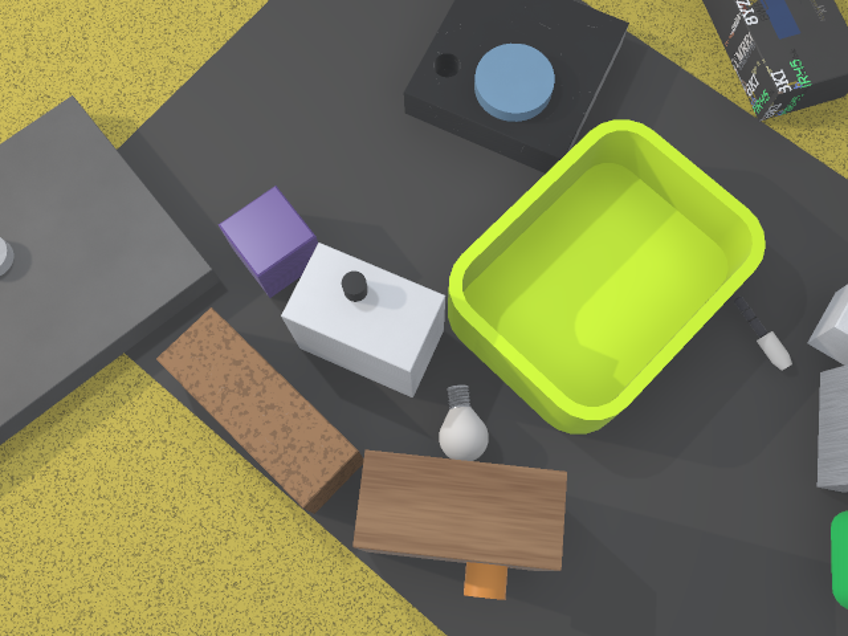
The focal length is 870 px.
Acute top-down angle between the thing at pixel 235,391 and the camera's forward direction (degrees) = 45 degrees
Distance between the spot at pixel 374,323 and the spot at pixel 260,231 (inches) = 4.2 inches
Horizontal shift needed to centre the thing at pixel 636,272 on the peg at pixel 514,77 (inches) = 5.7 inches
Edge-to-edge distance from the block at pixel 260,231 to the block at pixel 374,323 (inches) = 0.6 inches
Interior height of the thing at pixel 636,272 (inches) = 1.8 inches
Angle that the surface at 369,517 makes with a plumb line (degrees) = 90 degrees
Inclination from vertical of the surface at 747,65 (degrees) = 0 degrees
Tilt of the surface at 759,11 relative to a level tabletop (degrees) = 0 degrees
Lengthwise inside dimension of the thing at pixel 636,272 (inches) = 6.3 inches
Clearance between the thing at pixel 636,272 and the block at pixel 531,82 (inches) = 0.2 inches
